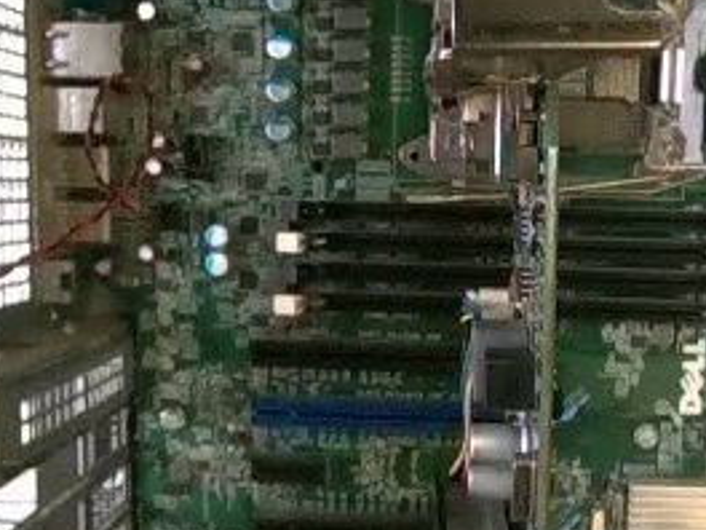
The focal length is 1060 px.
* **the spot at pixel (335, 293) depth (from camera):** 13.9 in.
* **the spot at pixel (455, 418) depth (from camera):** 13.9 in.
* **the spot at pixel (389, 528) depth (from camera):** 14.2 in.
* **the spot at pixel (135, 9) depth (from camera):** 14.2 in.
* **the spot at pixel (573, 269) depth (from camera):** 13.7 in.
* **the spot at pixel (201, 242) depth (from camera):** 14.3 in.
